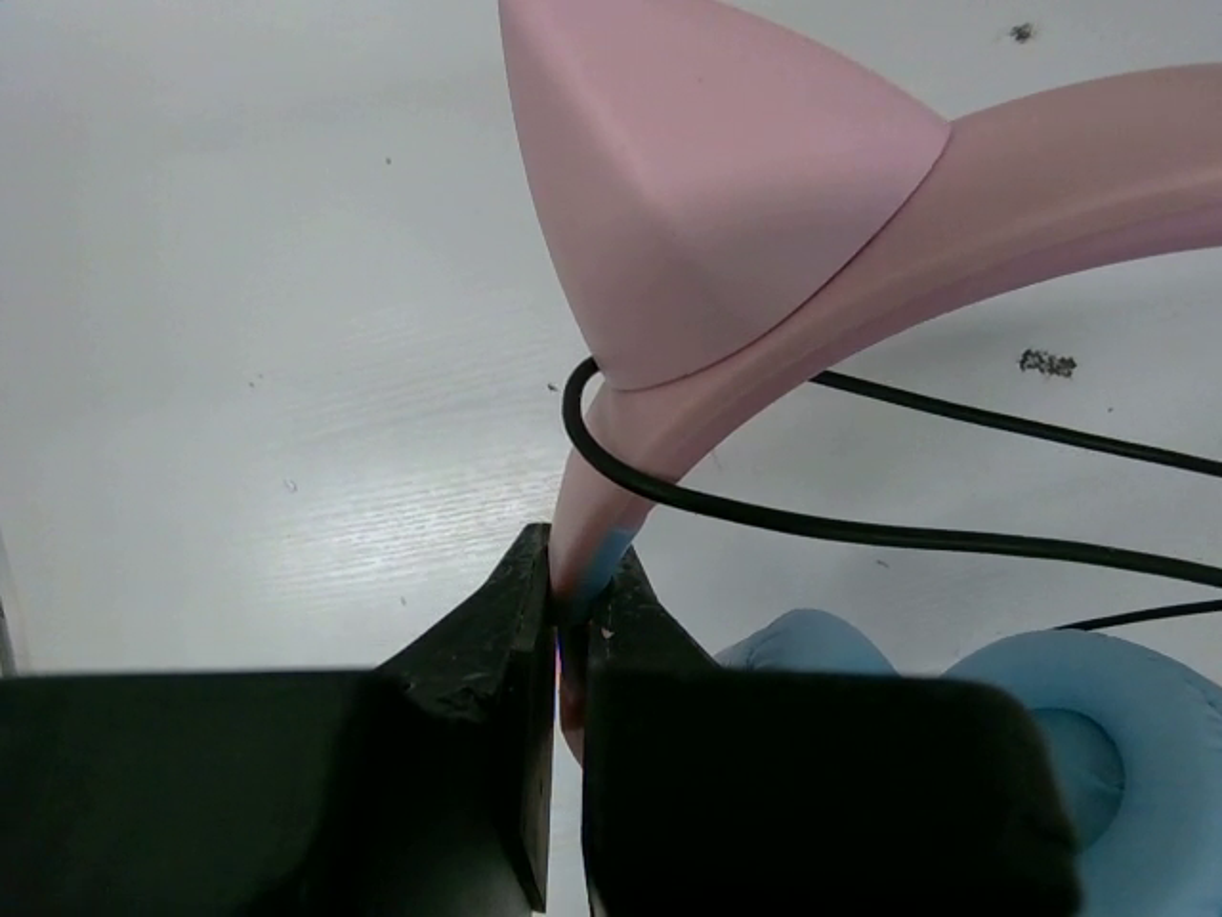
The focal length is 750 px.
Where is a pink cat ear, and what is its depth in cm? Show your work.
Location: (715, 157)
Opposite edges: (536, 203), (928, 110)
Size in the image = sqrt((928 - 536)^2 + (203 - 110)^2) = 403 px
Physical size ≈ 4.7 cm
Distance = focal length * physical size / size in the image = 750 * 4.7 / 403 = 8.7 cm
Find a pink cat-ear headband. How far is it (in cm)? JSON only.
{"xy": [757, 211], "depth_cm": 8.1}
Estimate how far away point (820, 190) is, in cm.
8.0
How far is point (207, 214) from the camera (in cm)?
38.3
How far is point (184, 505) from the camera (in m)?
0.382
